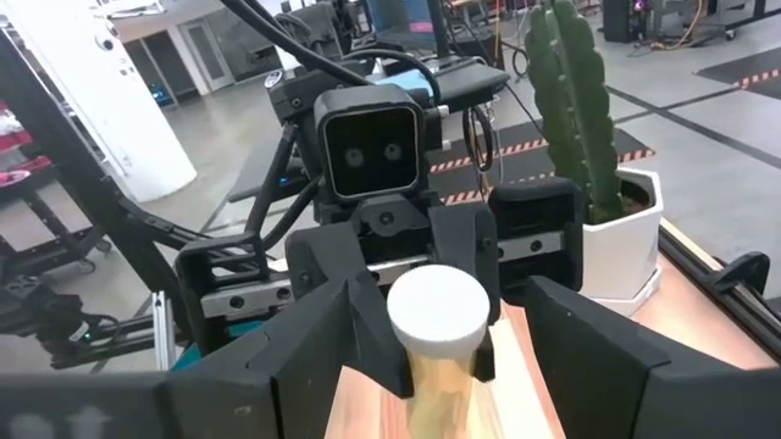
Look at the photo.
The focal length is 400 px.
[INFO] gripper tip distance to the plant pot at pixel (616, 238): 386 millimeters
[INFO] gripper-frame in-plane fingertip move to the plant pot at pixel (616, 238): 227 millimeters to the right and 111 millimeters down
